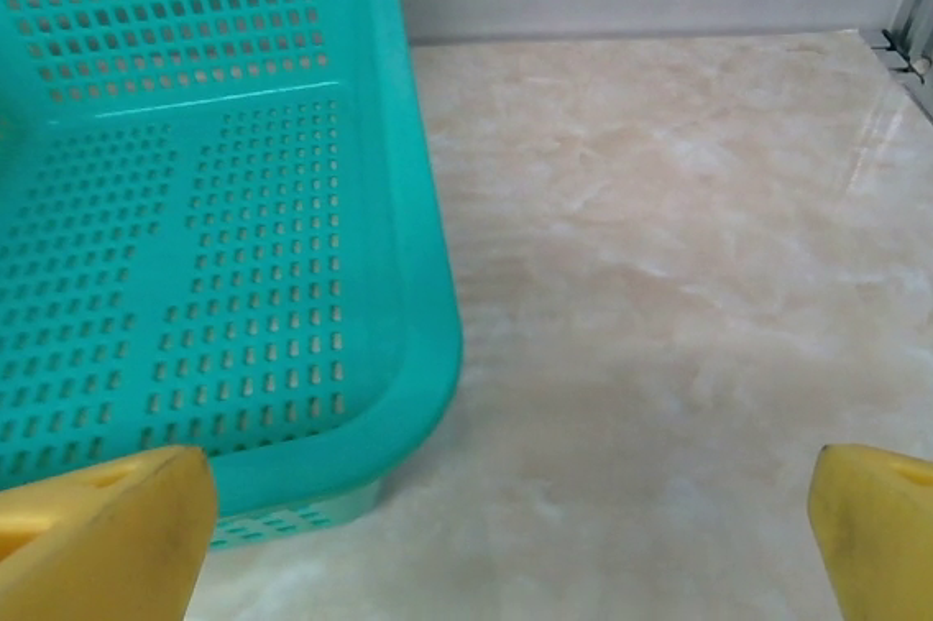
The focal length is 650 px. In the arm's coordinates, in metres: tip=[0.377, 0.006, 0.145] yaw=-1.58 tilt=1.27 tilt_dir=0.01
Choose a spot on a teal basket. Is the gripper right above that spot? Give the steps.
Teal basket: pixel (419, 327)
Spot straight below the gripper: below the picture
Error right in the picture ≈ -0.022 m
Error up in the picture ≈ 0.051 m
Picture right, in the arm's axes = (cos(yaw), sin(yaw)) = (cos(-1.58), sin(-1.58)) = (-0.009, -1.000)
Picture up, in the arm's axes = (-sin(yaw), cos(yaw)) = (1.000, -0.009)
Move = error right * picture right + error up * picture up = -0.022 * (-0.009, -1.000) + 0.051 * (1.000, -0.009) = (0.051, 0.022) m
Goal = tip + move = (0.377, 0.006) + (0.051, 0.022) = (0.428, 0.028) m
Distance to move = sqrt(0.051^2 + 0.022^2) = 0.056 m
Lined up (within 0.02 m)? 0.056 >= 0.02, so no
